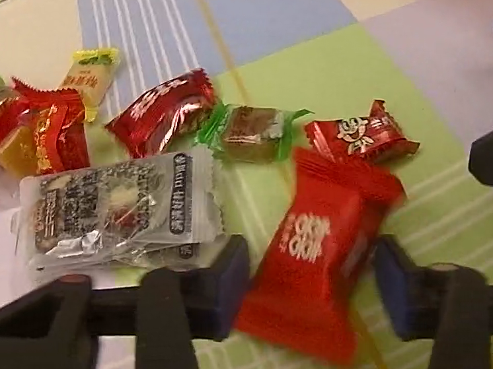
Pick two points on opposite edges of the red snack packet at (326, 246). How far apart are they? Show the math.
Real size ≈ 6.5 cm
Edge pixels: (290, 351), (357, 158)
Size in the image = √((357 - 290)² + (351 - 158)²) = 204 px
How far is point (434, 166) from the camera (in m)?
0.195
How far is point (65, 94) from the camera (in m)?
0.201
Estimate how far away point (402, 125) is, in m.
0.210
